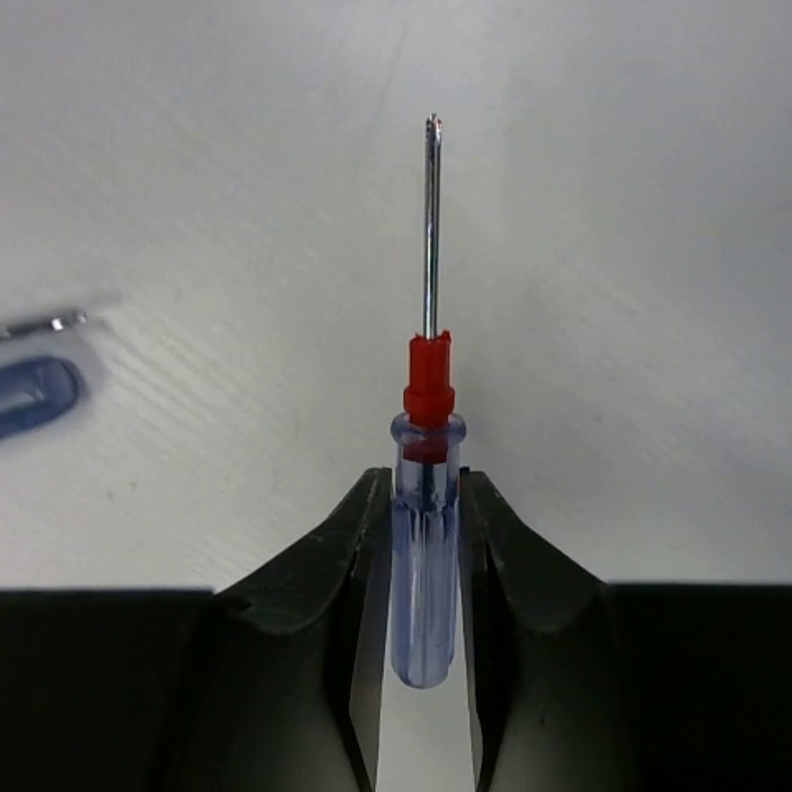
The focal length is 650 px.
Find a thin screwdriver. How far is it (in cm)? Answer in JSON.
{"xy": [427, 432], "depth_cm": 13.2}
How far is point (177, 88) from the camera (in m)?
0.15
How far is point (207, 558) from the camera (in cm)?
19.0
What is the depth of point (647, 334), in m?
0.17
